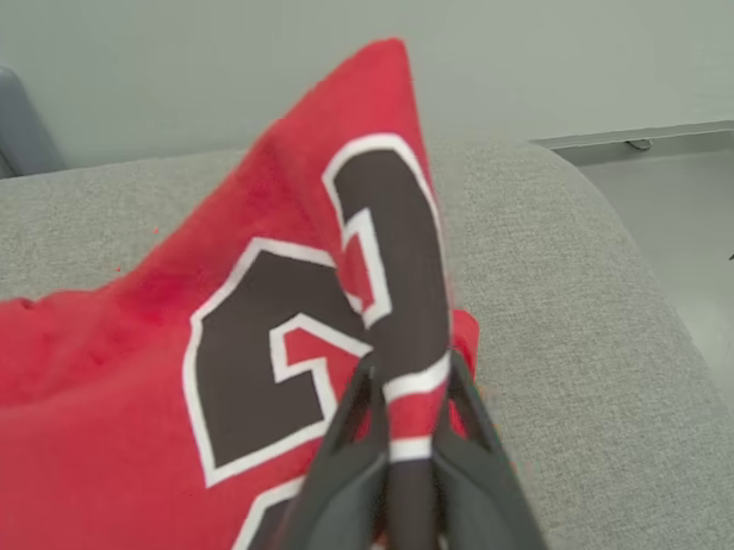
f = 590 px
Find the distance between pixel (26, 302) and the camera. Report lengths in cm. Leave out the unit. 23
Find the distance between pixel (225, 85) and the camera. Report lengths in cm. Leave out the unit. 58
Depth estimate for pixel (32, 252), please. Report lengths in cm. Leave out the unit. 25
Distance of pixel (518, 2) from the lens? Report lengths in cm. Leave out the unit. 57
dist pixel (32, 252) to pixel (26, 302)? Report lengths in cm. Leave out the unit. 3
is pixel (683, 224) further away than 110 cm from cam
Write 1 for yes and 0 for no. 0
